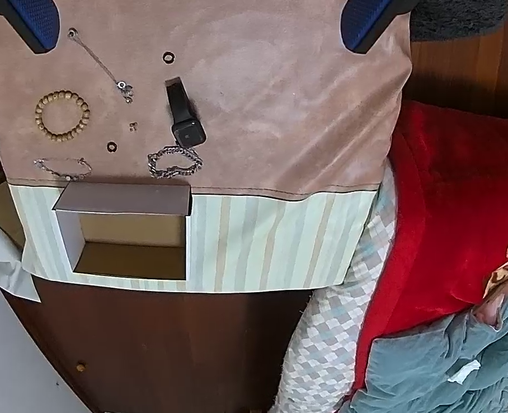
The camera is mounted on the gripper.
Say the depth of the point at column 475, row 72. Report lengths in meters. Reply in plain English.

The point at column 475, row 72 sits 0.881 metres from the camera.

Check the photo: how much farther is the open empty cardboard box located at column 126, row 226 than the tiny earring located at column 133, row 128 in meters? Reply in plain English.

Measured from the camera, the open empty cardboard box located at column 126, row 226 sits behind the tiny earring located at column 133, row 128 by 0.093 metres.

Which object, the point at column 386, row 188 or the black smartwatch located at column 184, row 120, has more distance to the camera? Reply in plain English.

As for the point at column 386, row 188 and the black smartwatch located at column 184, row 120, the farther away is the point at column 386, row 188.

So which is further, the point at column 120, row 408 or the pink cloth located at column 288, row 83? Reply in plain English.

For the point at column 120, row 408 versus the pink cloth located at column 288, row 83, the deeper object is the point at column 120, row 408.

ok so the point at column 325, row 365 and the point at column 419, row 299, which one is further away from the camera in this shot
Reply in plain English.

Of the point at column 325, row 365 and the point at column 419, row 299, the more remote from the camera is the point at column 325, row 365.

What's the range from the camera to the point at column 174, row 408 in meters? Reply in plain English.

The point at column 174, row 408 has a depth from the camera of 1.975 metres.

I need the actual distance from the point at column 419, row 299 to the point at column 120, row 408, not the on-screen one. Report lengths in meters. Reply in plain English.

In the real scene, the point at column 419, row 299 and the point at column 120, row 408 are separated by 2.204 metres, point to point.

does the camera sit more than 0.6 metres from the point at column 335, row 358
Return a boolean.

true

